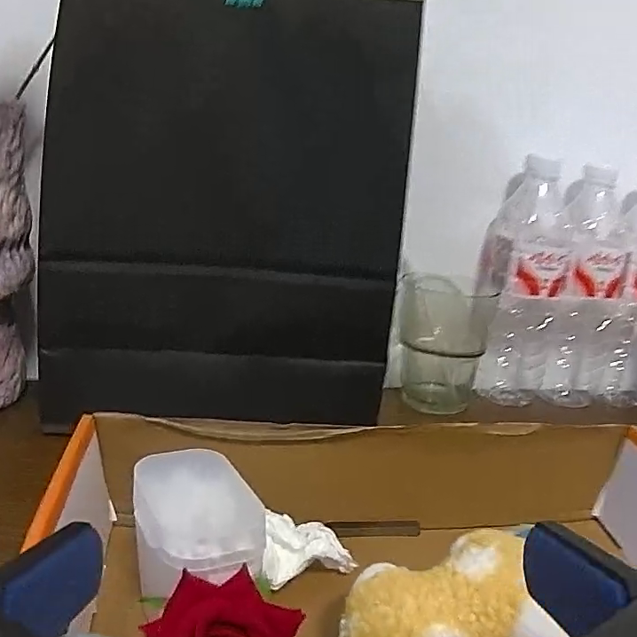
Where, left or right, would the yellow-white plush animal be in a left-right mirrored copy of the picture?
Left
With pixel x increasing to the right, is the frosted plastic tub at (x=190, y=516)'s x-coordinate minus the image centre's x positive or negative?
Negative
